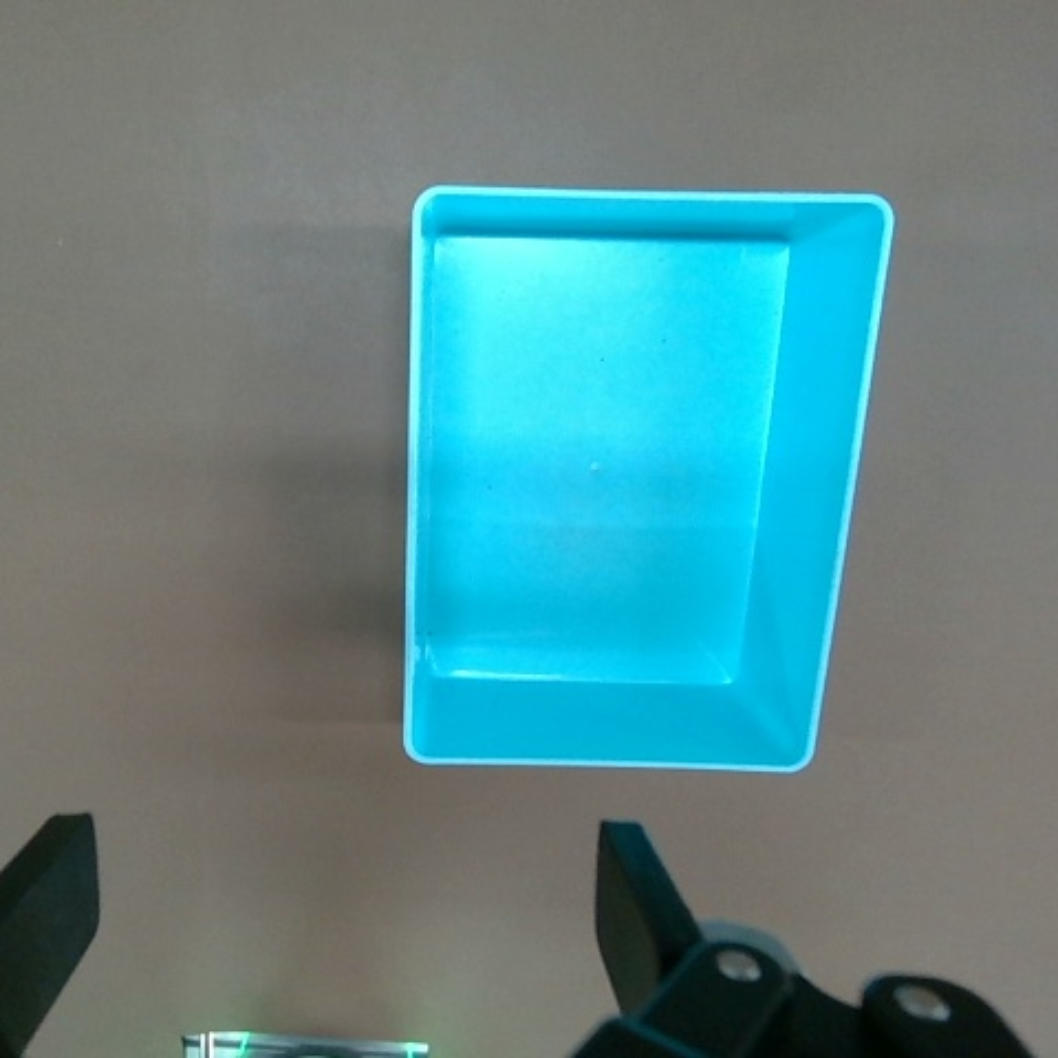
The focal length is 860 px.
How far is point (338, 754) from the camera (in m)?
0.613
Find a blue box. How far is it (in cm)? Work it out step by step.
Position in the image: (642, 362)
Opposite edges: (410, 473), (855, 483)
Size in the image = sqrt((855 - 410)^2 + (483 - 473)^2) = 445 px
Real size: about 26.0 cm
Distance from the camera = focal length * real size / size in the image = 860 * 26.0 / 445 = 50.2 cm
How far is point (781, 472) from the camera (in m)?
0.533
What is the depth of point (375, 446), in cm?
55.8
